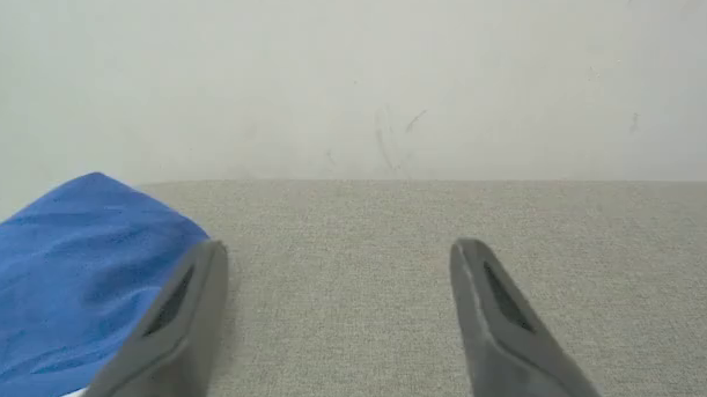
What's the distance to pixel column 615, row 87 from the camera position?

~56.3 cm.

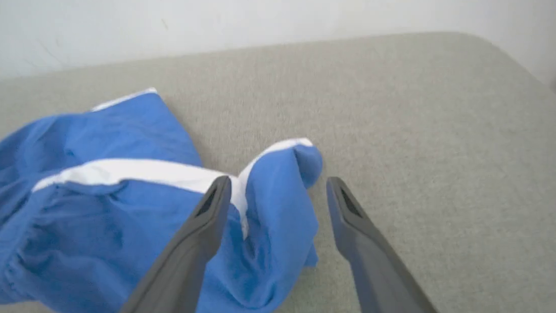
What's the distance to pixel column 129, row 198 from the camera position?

~16.5 cm.

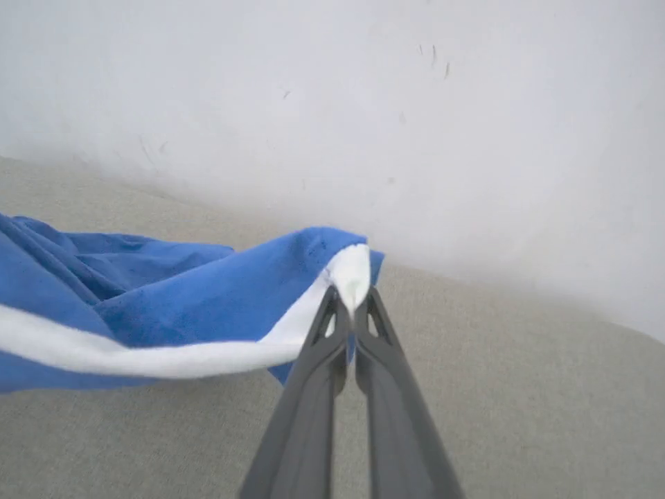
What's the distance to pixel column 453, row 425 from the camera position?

~27.4 cm.

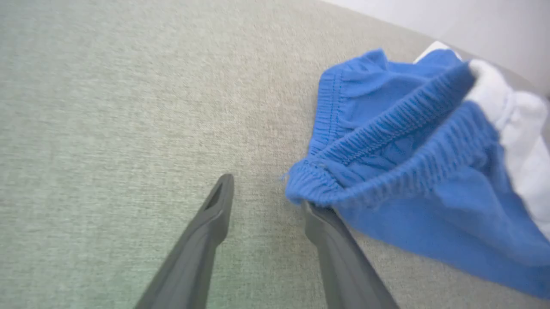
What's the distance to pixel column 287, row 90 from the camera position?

~16.9 cm.

